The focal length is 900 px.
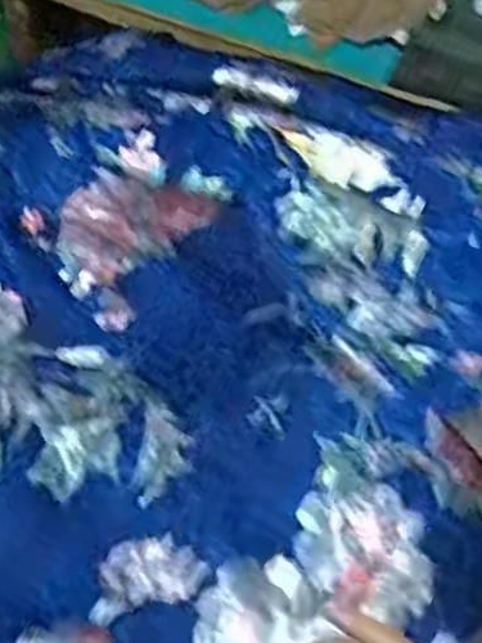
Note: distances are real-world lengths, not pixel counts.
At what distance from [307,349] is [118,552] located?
0.153 m

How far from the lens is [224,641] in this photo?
47.9 centimetres

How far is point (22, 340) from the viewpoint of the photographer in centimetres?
58.4

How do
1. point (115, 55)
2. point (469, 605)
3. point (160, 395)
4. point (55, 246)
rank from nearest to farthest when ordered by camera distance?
point (469, 605) < point (160, 395) < point (55, 246) < point (115, 55)

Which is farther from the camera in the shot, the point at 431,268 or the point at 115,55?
the point at 115,55

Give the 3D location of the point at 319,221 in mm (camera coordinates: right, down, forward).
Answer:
(51, -67, 592)

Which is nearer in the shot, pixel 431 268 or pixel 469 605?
pixel 469 605

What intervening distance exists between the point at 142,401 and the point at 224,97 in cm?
25.0

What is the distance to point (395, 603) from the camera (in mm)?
473

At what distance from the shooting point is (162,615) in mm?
491

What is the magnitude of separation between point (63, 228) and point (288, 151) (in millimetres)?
167

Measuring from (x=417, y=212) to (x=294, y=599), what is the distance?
0.268m

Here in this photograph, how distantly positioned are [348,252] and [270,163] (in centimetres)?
9.3

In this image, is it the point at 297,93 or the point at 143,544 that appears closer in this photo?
the point at 143,544

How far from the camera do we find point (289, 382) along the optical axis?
522 mm

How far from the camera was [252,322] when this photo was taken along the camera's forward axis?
0.550 metres

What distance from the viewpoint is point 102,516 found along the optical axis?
52.1 cm

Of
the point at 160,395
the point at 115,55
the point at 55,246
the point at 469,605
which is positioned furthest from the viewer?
the point at 115,55

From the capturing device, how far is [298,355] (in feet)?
1.733

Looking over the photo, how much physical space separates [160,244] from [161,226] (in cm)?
1.2

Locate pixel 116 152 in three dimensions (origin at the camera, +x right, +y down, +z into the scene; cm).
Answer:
(-8.8, -12.0, 62.6)

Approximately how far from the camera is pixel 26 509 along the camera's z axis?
53.3 centimetres

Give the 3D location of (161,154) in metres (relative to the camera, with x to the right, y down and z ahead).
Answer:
(-0.057, -0.118, 0.627)
